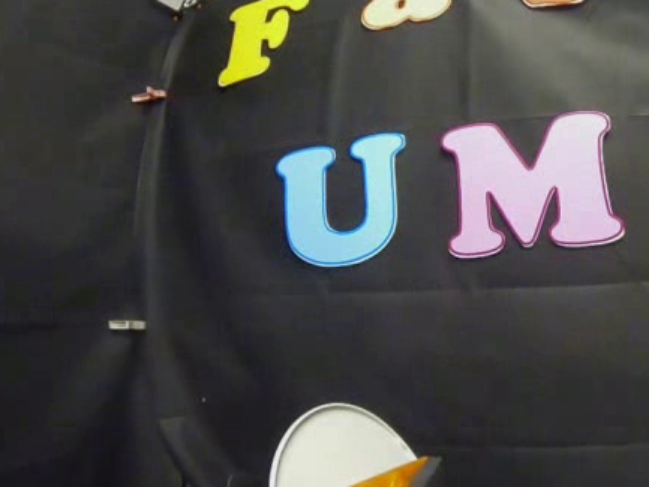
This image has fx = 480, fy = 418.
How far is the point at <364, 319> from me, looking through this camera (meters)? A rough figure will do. around 1.11 meters
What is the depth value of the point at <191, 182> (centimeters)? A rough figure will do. around 143 centimeters
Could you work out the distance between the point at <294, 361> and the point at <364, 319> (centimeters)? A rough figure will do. around 25 centimeters
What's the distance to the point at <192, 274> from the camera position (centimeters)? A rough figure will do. around 141 centimeters
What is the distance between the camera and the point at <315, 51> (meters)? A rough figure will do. around 1.24 meters
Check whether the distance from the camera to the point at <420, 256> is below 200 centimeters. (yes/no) yes
